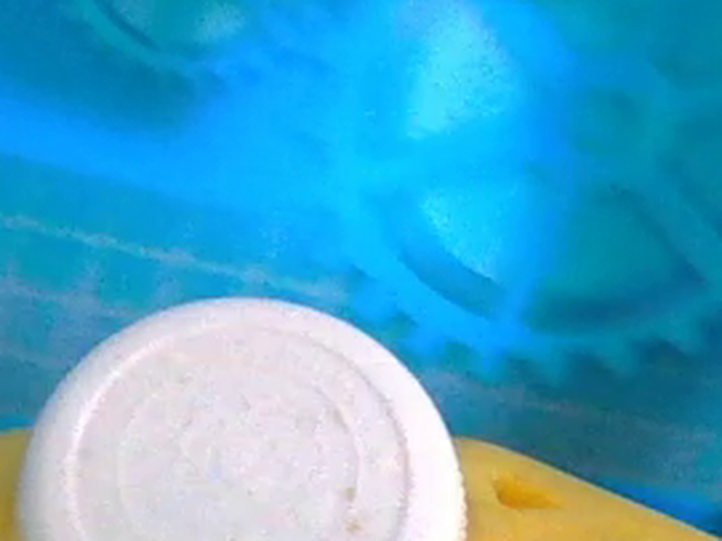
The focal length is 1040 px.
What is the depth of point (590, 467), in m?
0.56
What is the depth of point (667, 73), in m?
0.47
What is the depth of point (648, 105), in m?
0.47
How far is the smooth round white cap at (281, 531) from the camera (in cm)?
7.0
